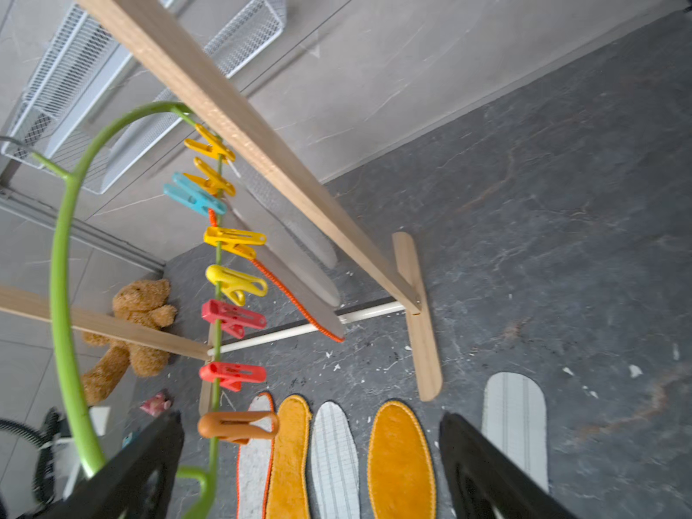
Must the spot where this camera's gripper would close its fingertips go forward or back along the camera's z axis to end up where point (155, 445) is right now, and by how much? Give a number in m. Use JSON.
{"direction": "back", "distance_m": 0.021}

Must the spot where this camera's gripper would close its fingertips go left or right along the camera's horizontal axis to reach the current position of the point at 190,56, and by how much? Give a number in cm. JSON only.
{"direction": "left", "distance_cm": 6.5}

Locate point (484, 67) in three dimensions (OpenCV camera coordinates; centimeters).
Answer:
(20.6, -27.1, 46.7)

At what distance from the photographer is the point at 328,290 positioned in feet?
1.330

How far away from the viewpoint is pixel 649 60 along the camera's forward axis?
40.2 centimetres

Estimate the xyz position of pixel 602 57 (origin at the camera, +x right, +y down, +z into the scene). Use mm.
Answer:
(339, -252, 431)

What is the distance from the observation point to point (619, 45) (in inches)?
16.78

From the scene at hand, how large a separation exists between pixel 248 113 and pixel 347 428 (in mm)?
378

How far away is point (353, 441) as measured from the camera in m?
0.387

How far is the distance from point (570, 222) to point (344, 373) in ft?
1.100

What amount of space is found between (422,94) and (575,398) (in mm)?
435

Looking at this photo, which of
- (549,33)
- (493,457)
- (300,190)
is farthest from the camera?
(549,33)

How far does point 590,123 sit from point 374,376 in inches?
16.22

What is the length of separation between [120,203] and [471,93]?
77.2 centimetres

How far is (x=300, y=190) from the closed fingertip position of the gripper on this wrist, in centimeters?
14.0

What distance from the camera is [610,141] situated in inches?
15.18

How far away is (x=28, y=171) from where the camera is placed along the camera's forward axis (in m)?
0.556

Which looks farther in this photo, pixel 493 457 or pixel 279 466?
pixel 279 466

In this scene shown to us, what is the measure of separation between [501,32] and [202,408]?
0.753 m

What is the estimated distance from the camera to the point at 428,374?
0.368 m

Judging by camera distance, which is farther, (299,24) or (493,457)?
(299,24)

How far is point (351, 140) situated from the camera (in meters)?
0.557

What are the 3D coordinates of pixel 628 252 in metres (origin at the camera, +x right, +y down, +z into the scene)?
(0.289, -0.007, 0.337)

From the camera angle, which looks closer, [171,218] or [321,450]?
[321,450]

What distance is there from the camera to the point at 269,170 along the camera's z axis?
17.7 cm

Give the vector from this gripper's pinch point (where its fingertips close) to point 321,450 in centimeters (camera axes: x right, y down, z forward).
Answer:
(-2.5, 19.5, 30.5)

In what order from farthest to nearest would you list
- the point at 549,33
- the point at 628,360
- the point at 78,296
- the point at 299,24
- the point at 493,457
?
the point at 78,296
the point at 549,33
the point at 299,24
the point at 628,360
the point at 493,457
